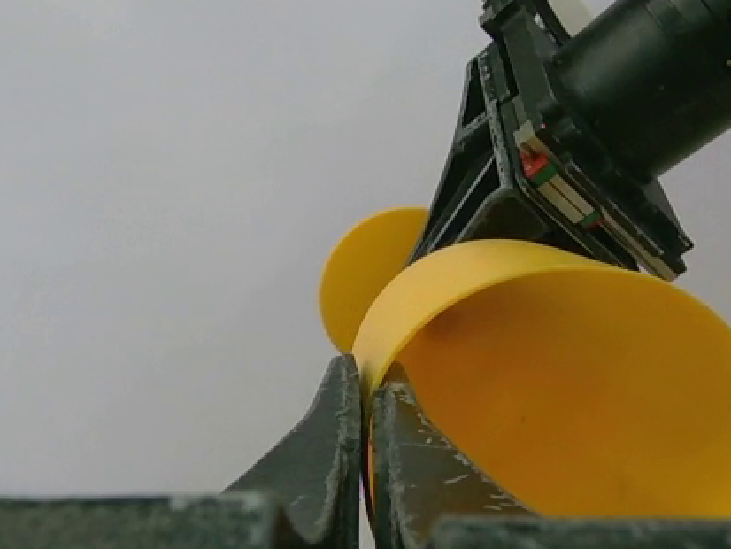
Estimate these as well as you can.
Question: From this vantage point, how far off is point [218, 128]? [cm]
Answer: 61.4

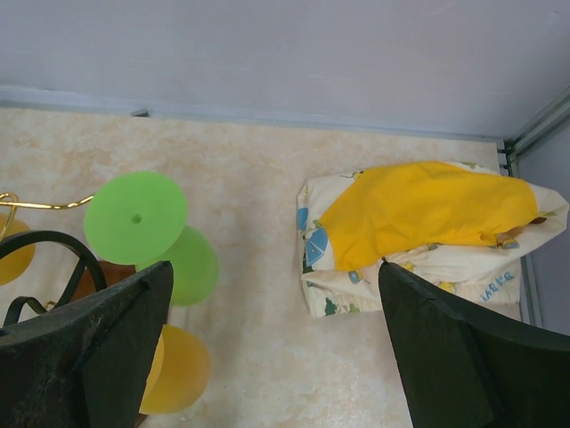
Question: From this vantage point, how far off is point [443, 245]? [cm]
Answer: 45.7

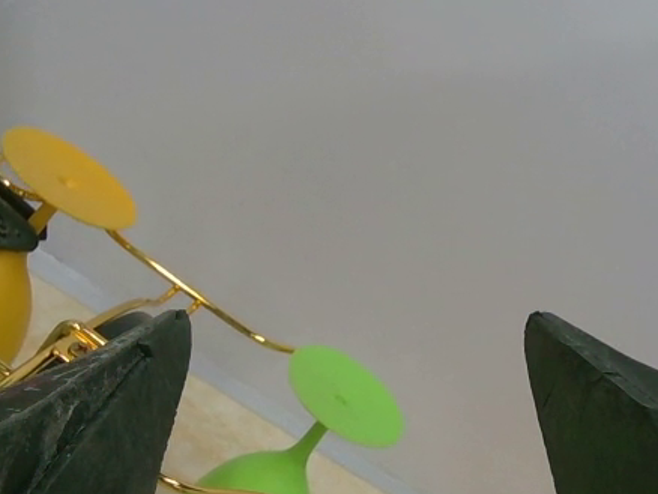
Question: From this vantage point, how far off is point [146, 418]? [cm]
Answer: 12.4

